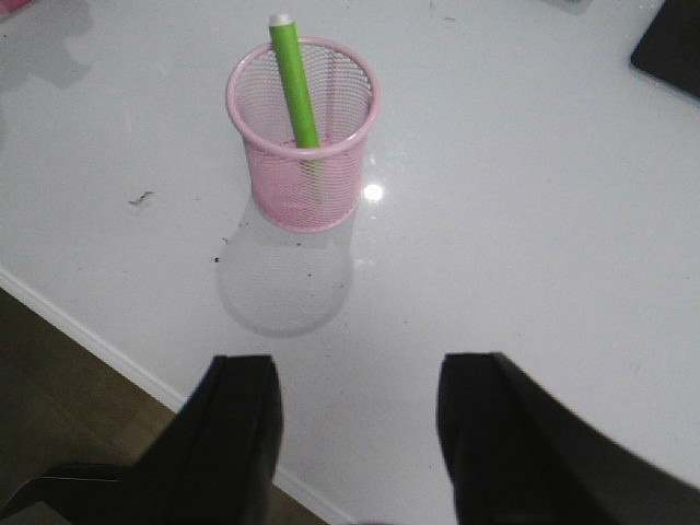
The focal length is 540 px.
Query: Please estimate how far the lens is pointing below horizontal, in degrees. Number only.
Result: 64
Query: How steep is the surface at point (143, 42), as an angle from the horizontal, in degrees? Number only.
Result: 0
